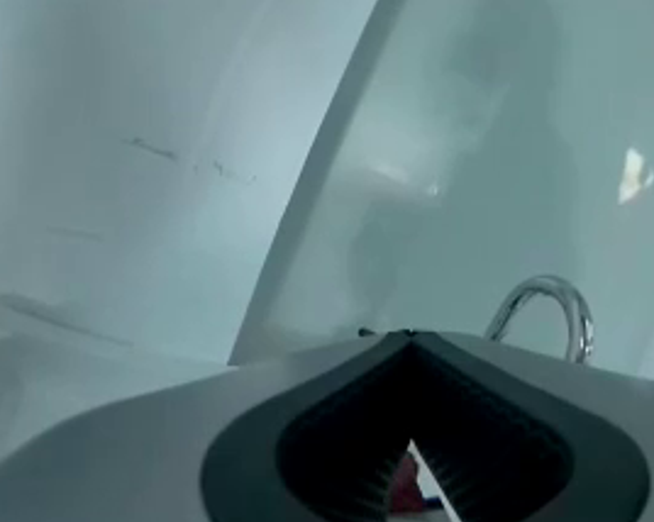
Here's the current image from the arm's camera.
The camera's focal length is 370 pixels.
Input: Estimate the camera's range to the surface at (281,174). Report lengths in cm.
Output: Approximately 35.1 centimetres
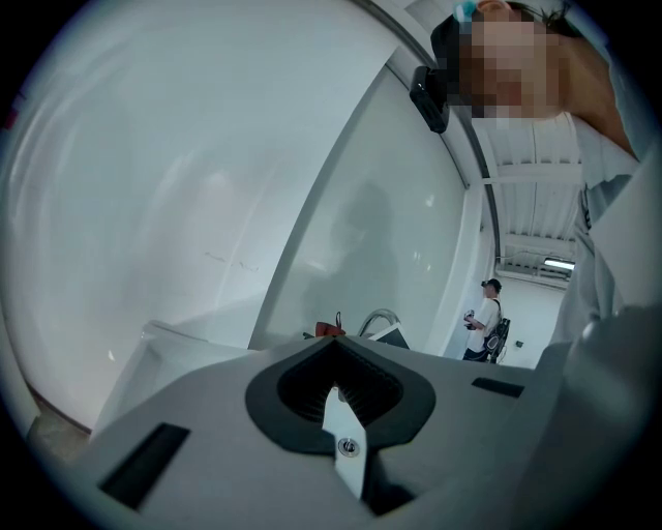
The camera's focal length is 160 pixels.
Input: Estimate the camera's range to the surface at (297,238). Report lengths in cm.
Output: Approximately 51.7 centimetres
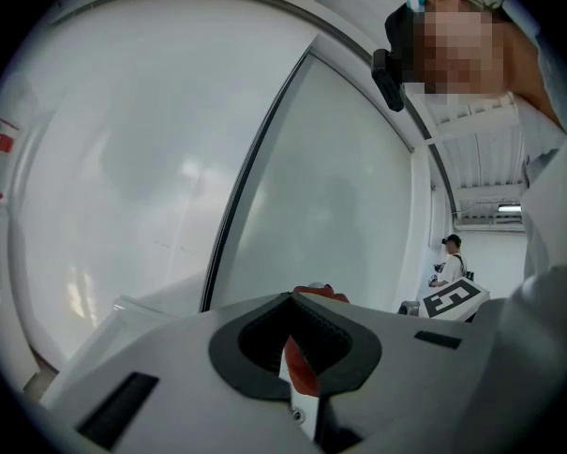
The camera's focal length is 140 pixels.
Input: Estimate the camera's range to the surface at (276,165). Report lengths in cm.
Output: Approximately 58.5 centimetres
